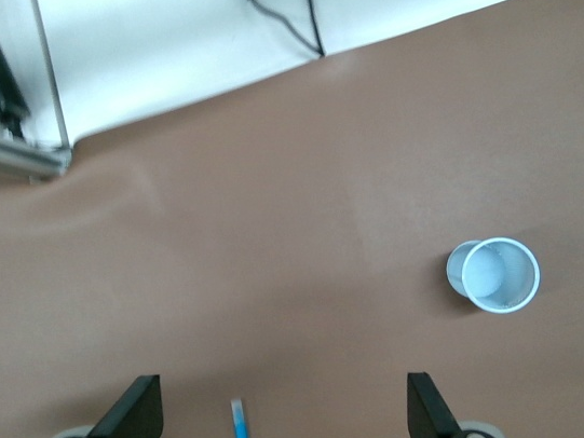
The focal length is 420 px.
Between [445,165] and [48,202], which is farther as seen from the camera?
[48,202]

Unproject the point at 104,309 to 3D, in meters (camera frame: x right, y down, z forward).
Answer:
(-0.290, 0.140, 0.655)

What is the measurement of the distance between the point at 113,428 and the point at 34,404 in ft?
2.27

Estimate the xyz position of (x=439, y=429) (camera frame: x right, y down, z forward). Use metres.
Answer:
(0.040, 0.057, 0.110)

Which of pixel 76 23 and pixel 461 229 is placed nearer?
pixel 461 229

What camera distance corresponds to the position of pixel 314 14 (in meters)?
0.64

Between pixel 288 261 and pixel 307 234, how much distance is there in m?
0.05

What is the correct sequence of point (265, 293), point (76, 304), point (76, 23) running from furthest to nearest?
point (76, 23) > point (76, 304) > point (265, 293)

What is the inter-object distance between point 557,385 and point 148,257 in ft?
2.03

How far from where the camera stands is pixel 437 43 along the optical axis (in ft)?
1.98

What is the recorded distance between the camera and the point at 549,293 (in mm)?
556

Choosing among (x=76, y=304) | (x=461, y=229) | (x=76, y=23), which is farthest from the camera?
(x=76, y=23)

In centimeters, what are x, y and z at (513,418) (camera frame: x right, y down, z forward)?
(30.6, 27.6, 55.2)

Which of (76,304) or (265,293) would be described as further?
(76,304)

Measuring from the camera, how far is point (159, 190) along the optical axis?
2.147 feet

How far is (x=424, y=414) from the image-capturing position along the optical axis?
0.12 meters

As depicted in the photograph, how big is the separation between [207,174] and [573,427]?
2.067 feet

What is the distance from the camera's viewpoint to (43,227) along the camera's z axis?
2.230 ft

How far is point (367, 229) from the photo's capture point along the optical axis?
0.60m

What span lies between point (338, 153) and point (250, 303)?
257mm

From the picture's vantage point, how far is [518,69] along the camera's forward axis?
1.912ft

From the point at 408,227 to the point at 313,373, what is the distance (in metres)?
0.25

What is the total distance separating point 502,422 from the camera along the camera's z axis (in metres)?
0.55
